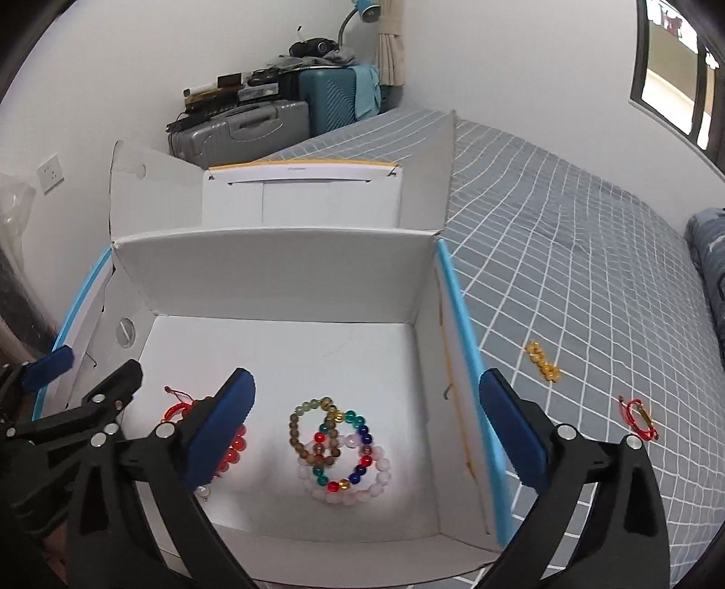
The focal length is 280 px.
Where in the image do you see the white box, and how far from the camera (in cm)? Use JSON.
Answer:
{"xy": [272, 272], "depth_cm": 24.7}

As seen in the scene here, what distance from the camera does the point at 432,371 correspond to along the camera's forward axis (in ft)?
0.749

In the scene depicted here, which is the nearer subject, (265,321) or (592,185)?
(265,321)

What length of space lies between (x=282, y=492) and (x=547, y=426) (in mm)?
212

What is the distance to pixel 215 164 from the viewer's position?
63.1cm

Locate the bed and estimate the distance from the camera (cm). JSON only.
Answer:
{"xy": [589, 236], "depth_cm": 53.9}

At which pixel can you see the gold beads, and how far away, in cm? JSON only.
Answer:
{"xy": [543, 361], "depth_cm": 28.1}

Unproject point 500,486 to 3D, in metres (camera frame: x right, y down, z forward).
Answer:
(0.064, 0.094, 0.102)

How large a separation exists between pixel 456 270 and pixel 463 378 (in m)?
0.254

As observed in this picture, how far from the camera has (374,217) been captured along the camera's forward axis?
43.9 cm

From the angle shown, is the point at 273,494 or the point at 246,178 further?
the point at 246,178

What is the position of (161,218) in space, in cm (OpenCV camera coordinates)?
(-28.3, -10.4, 28.9)

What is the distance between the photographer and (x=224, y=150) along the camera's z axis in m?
0.633

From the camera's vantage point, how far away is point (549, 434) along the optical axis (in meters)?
0.065

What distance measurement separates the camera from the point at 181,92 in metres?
0.572

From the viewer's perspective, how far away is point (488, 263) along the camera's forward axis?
16.17 inches

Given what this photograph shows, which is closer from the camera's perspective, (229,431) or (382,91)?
(229,431)

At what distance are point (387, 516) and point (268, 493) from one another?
0.100m

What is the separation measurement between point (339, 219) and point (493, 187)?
45.8 centimetres

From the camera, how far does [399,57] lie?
0.855 m
